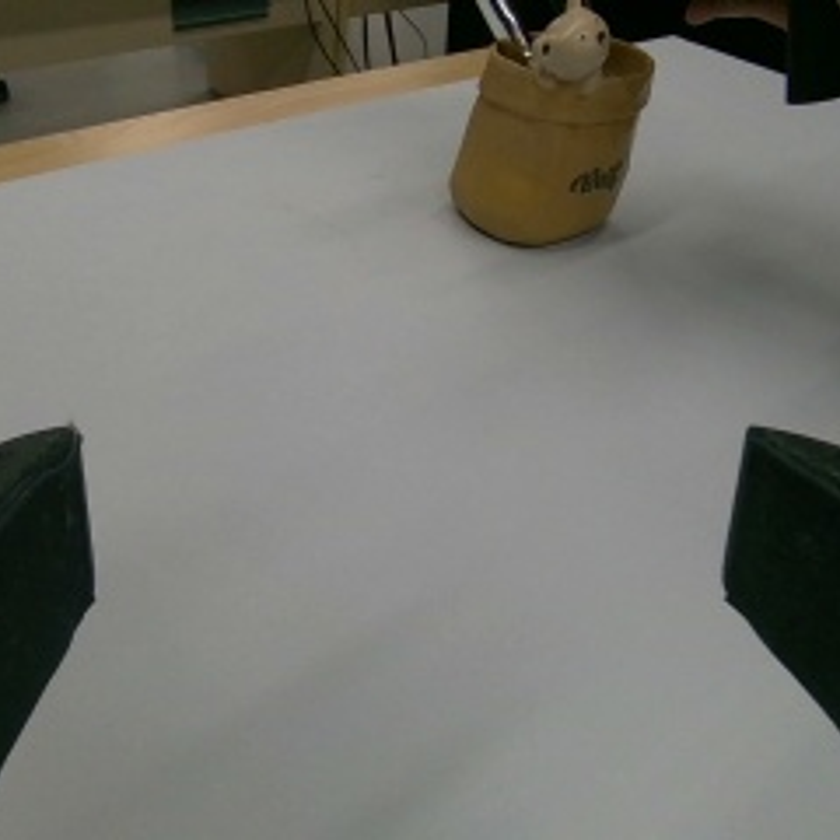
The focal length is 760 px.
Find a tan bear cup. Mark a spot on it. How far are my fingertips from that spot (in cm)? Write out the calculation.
Where the fingertips would meet: pixel (394, 470), depth ≈ 11.4 cm
Tan bear cup: pixel (547, 134), depth ≈ 33.2 cm
Forward = object depth - fingertip depth = 33.2 - 11.4 = 21.8 cm
Right of the fingertips ≈ 8.6 cm
Down from the fingertips ≈ -13.3 cm
Straight-line distance = √(forward² + right² + down²) = √(21.8² + 8.6² + (-13.3)²) = 26.9 cm
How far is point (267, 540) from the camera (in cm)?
23.2
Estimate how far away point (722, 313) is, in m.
0.33
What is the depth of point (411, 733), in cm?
18.9
